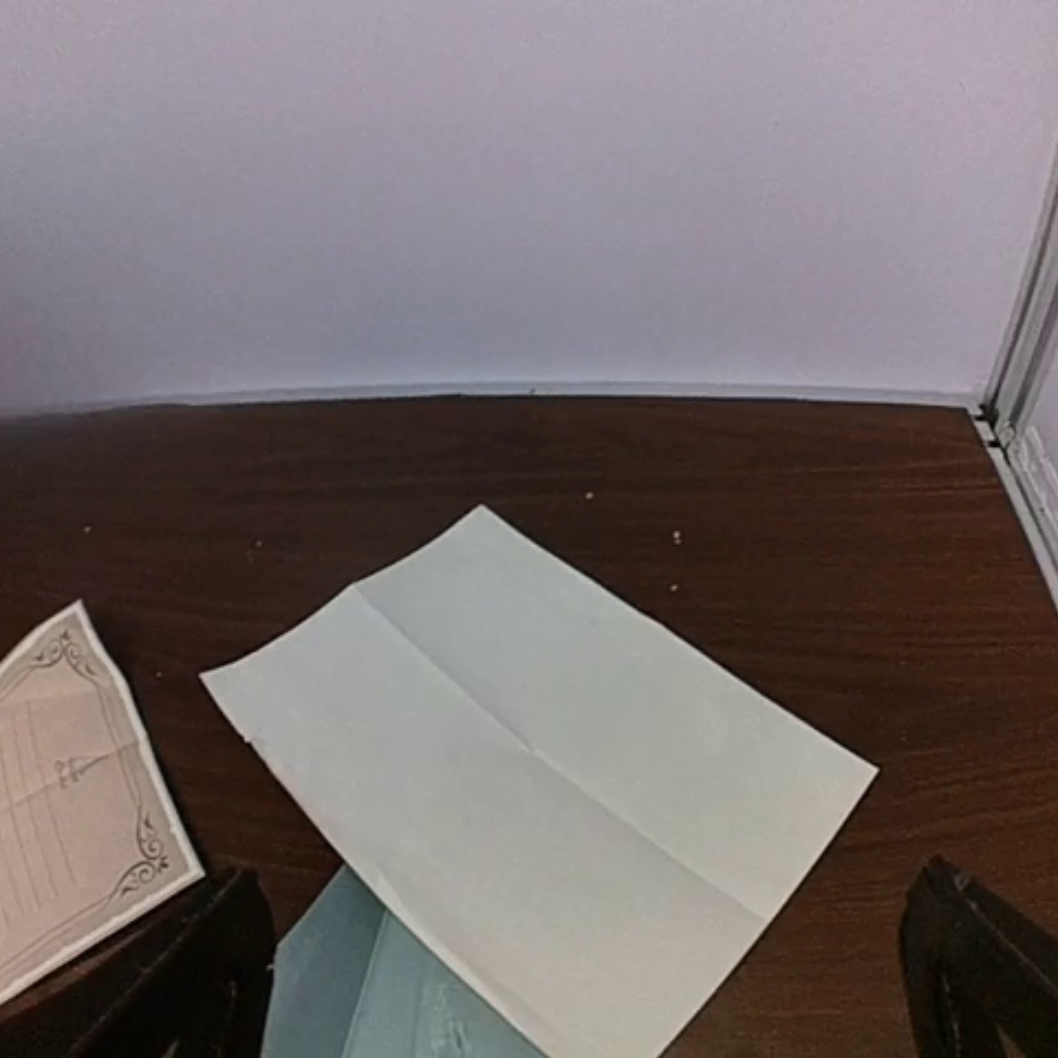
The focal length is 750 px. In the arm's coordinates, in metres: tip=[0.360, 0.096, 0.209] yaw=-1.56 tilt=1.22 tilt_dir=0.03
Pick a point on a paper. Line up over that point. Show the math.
Paper: at (583, 814)
Going straight down, the gripper lands at: (618, 1055)
Error right in the image ≈ -0.012 m
Error up in the image ≈ 0.104 m
Image right, in the arm's axes = (cos(yaw), sin(yaw)) = (cos(-1.56), sin(-1.56)) = (0.011, -1.000)
Image up, in the arm's axes = (-sin(yaw), cos(yaw)) = (1.000, 0.011)
Move = error right × image right + error up × image up = -0.012 × (0.011, -1.000) + 0.104 × (1.000, 0.011) = (0.104, 0.013) m
New position = tip + move = (0.360, 0.096) + (0.104, 0.013) = (0.464, 0.109) m
Length of the move = √(0.104² + 0.013²) = 0.105 m
Lined up before moving (within 0.02 m)? 0.105 ≥ 0.02, so no
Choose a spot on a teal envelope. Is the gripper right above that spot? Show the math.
Teal envelope: at (362, 990)
Going straight down, the gripper lands at: (618, 1055)
Error right in the image ≈ -0.100 m
Error up in the image ≈ 0.022 m
Image right, in the arm's axes = (cos(yaw), sin(yaw)) = (cos(-1.56), sin(-1.56)) = (0.011, -1.000)
Image up, in the arm's axes = (-sin(yaw), cos(yaw)) = (1.000, 0.011)
Move = error right × image right + error up × image up = -0.100 × (0.011, -1.000) + 0.022 × (1.000, 0.011) = (0.021, 0.100) m
New position = tip + move = (0.360, 0.096) + (0.021, 0.100) = (0.381, 0.196) m
Length of the move = √(0.021² + 0.100²) = 0.102 m
Lined up (within 0.02 m)? 0.102 ≥ 0.02, so no
